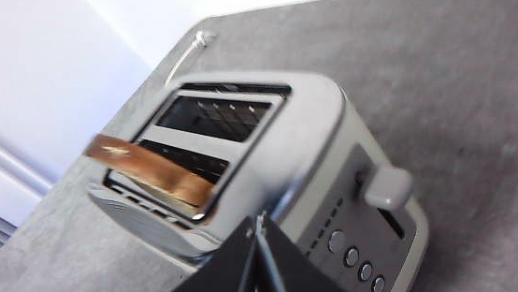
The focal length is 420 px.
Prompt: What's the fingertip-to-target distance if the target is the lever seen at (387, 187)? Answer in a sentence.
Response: From the end effector fingertips to the lever seen at (387, 187) it is 14.6 cm.

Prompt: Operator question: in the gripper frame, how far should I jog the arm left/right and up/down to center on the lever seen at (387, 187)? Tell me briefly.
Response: Shift 7.6 cm to the right and 4.1 cm down.

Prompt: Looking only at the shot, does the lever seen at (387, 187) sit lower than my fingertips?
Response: No.

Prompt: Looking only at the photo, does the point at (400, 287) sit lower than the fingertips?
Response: Yes.

